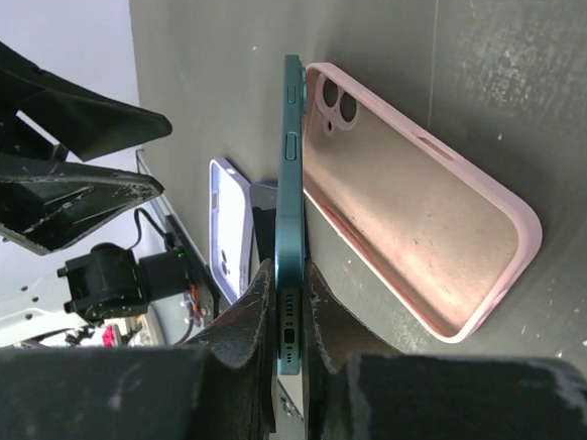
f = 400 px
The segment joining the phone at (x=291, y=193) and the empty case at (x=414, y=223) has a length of 0.09 meters.
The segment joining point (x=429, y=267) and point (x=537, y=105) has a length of 0.08 meters.
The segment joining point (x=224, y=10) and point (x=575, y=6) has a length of 0.27 meters.
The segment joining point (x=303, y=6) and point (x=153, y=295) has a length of 0.42 meters.
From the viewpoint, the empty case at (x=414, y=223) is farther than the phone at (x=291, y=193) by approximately 0.07 meters.
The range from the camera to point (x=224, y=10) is 0.32 meters.
